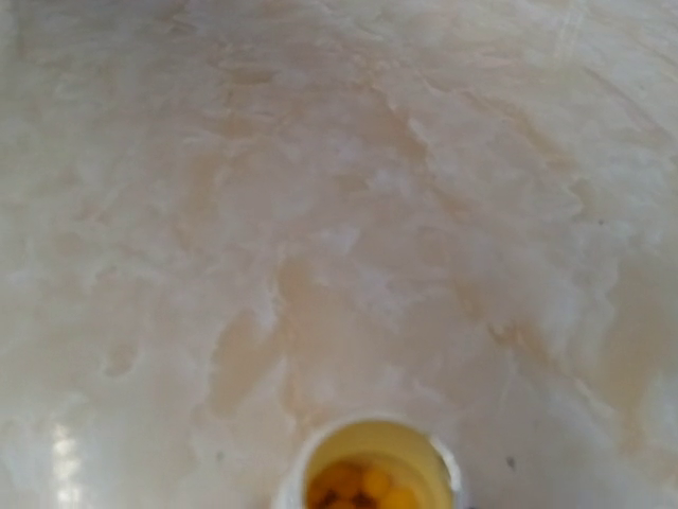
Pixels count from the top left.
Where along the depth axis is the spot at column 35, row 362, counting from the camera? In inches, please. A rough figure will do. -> Its depth is about 5in.
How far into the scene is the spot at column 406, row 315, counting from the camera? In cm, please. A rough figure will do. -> Roughly 14cm.
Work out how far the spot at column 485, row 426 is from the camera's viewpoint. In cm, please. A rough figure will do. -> It's about 12cm away.
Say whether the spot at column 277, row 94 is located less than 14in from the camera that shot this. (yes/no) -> yes
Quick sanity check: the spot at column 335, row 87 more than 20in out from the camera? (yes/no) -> no
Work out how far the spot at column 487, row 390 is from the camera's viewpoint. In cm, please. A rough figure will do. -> 13cm or so.
